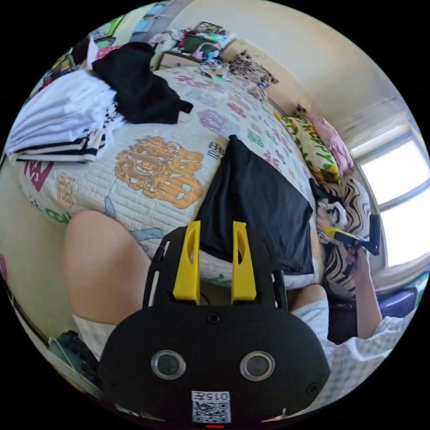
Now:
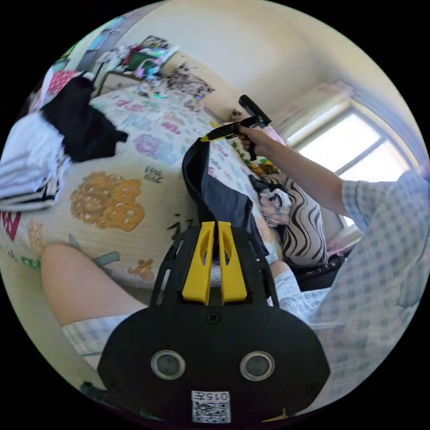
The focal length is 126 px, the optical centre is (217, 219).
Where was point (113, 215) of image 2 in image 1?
[165, 185]
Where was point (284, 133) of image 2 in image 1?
[349, 142]
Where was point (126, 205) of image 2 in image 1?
[183, 178]
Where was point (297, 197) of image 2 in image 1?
[354, 217]
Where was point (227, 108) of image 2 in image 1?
[291, 102]
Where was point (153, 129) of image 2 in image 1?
[219, 107]
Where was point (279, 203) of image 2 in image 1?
[337, 219]
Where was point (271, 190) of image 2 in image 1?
[330, 201]
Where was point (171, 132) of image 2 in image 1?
[237, 114]
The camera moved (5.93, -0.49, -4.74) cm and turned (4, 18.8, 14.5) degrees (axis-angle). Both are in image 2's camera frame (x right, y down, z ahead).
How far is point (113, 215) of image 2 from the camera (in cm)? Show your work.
In image 1: (165, 185)
Lens distortion: too large to triangulate
Depth by eye ≈ 23.8 cm
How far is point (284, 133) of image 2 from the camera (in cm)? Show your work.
In image 1: (349, 142)
Lens distortion: too large to triangulate
Depth by eye ≈ 155.9 cm
